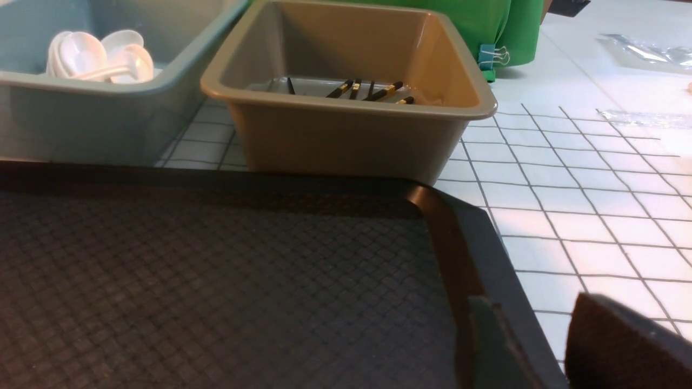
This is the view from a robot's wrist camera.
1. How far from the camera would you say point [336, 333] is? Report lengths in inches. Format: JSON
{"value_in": 11.4}
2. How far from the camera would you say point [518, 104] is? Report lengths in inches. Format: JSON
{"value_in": 24.2}
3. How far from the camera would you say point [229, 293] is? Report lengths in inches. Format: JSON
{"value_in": 12.2}
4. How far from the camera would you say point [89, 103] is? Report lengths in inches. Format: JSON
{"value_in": 14.3}
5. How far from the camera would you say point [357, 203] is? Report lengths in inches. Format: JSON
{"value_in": 15.8}
